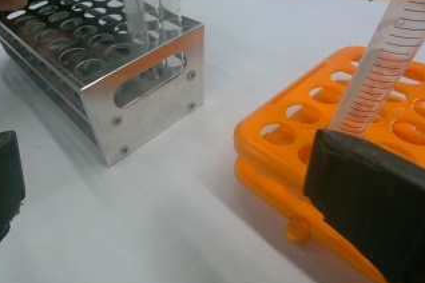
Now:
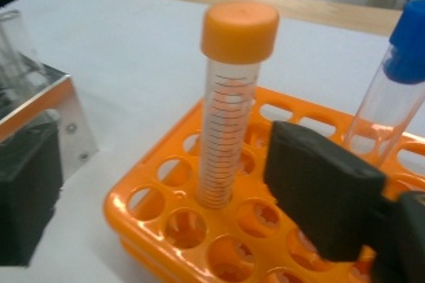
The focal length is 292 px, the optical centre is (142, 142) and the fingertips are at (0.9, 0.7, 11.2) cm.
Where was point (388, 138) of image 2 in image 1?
out of view
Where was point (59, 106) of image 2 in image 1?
[189, 51]
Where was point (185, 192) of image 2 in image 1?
[315, 129]
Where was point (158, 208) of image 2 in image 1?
[288, 140]
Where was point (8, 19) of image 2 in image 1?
out of view
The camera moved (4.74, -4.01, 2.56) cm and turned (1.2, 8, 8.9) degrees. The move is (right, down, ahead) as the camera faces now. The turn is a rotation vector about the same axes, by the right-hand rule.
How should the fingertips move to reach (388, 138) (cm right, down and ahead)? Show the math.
Same point in image 1: out of view, so can't triangulate
Estimated depth: about 9.8 cm
Right of the camera = (x - centre x) * depth / focal length = (388 - 142) * 9.8 / 292 = 8.3 cm
Down from the camera = (y - centre y) * depth / focal length = (138 - 142) * 9.8 / 292 = -0.1 cm
Offset = (right, down, depth) - fingertips = (8.3, -0.1, 9.8) - (0.9, 0.7, 11.2) = (7.4, -0.8, -1.4) cm
Would the fingertips close on that exact spot? no
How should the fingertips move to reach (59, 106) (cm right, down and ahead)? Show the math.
Same point in image 1: (189, 51)
Lens distortion: small
Corrected for the turn = (189, 51) rotated by (-1.2, -8, -8.9) degrees = (134, 56)
Shift in x = 134 - 59 = 75 px
Pixels from centre = 134 - 142 = -8 px
Depth = (focal length * move right - pixels from centre * move ahead) / shift = (292 * 4.74 - (-8) * 2.56) / 75 = (1384.08 - (-20.48)) / 75 = 1404.56 / 75 = 18.7 cm
Right of the camera = (x - centre x) * depth / focal length = (59 - 142) * 18.7 / 292 = -5.3 cm
Down from the camera = (y - centre y) * depth / focal length = (106 - 142) * 18.7 / 292 = -2.3 cm
Offset = (right, down, depth) - fingertips = (-5.3, -2.3, 18.7) - (0.9, 0.7, 11.2) = (-6.2, -3.0, 7.5) cm
Would the fingertips close on that exact spot? no
